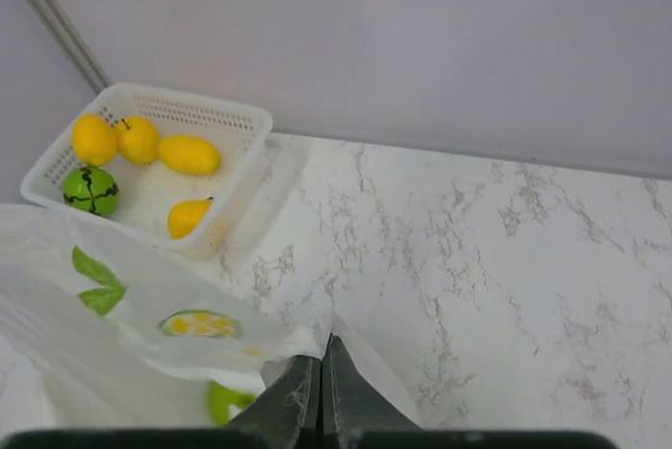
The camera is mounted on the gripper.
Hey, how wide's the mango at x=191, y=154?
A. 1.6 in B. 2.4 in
B
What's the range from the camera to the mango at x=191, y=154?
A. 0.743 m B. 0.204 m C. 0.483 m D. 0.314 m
A
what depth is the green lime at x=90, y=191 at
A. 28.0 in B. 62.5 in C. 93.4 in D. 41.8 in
A
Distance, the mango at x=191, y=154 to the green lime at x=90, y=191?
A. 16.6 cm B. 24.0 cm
A
